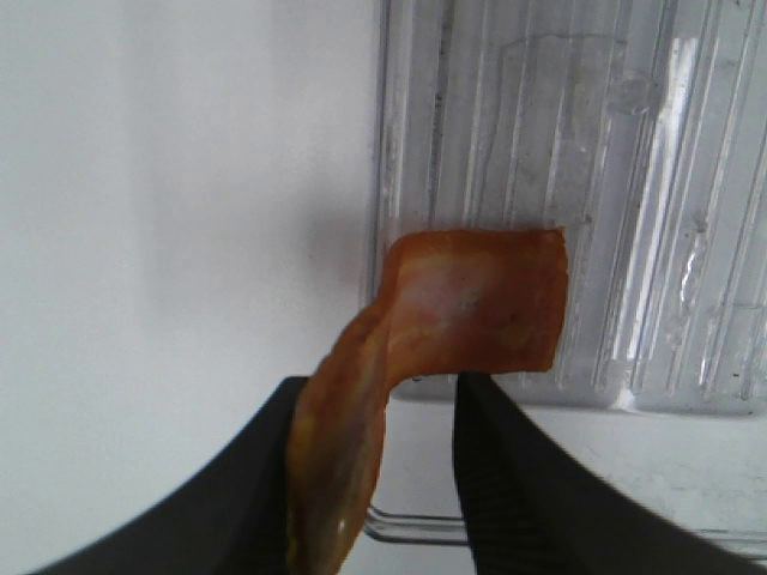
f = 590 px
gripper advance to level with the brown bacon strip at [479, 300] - 49 mm.
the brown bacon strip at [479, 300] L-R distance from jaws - 28 mm right.
